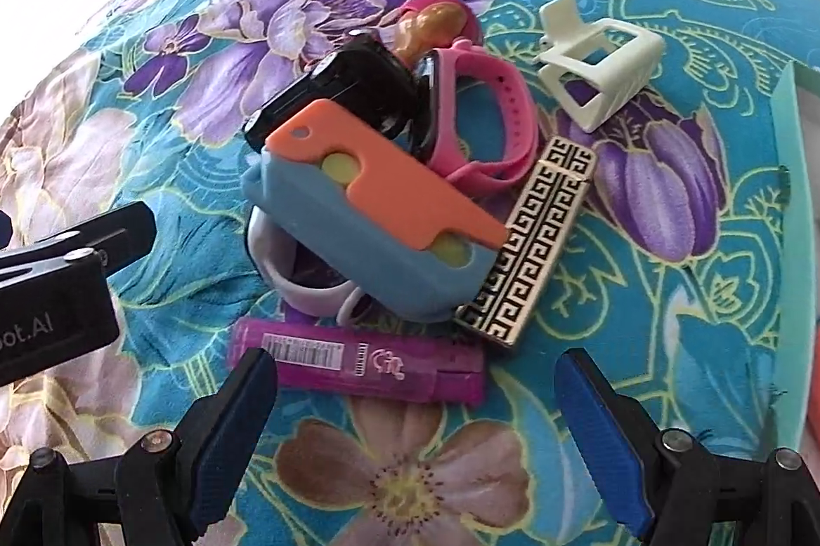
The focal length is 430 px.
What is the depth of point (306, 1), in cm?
23.4
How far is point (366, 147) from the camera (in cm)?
11.7
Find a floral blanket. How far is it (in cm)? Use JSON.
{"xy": [385, 535], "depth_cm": 10.5}
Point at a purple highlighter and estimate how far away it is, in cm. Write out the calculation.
Position in the image: (318, 358)
Opposite edges: (354, 395), (361, 332)
Apparent size = √((361 − 354)² + (395 − 332)²) = 63 px
Real size ≈ 1.9 cm
Distance from the camera = focal length × real size ÷ apparent size = 430 × 1.9 ÷ 63 = 13.0 cm
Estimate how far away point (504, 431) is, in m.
0.116
